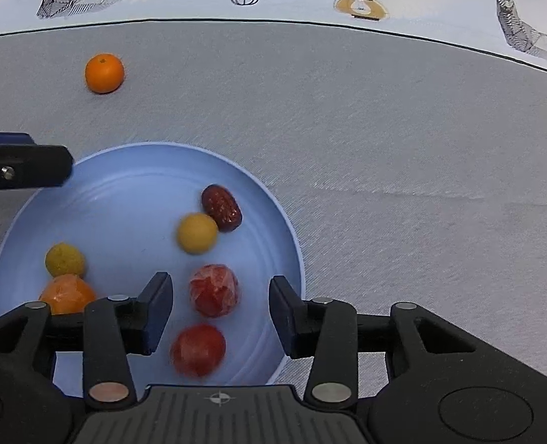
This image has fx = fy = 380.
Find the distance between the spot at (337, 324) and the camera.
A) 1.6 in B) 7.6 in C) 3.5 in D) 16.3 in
C) 3.5 in
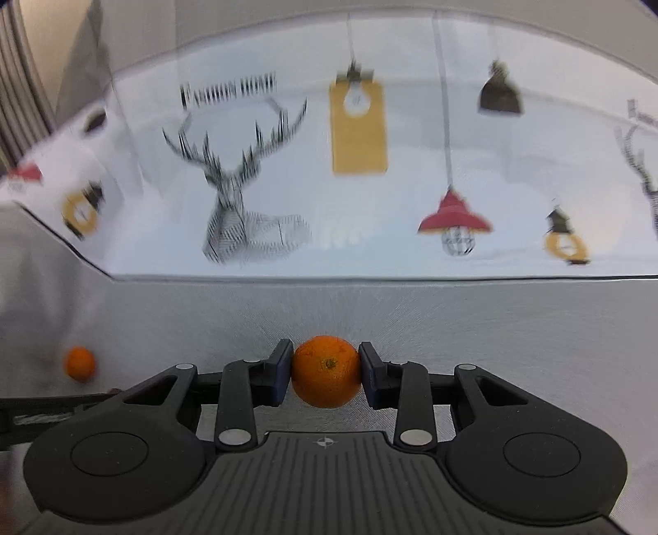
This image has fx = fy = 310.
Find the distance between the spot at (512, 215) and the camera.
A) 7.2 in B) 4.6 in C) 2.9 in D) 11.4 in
D) 11.4 in
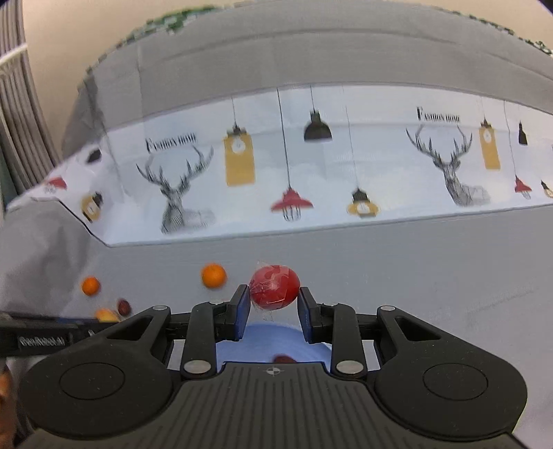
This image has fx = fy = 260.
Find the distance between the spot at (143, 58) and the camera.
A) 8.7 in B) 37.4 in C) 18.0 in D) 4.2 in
C) 18.0 in
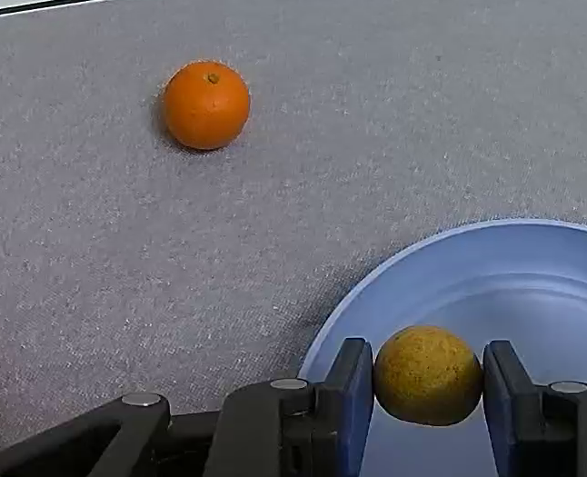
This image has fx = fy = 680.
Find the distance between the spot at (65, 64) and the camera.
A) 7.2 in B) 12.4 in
B) 12.4 in
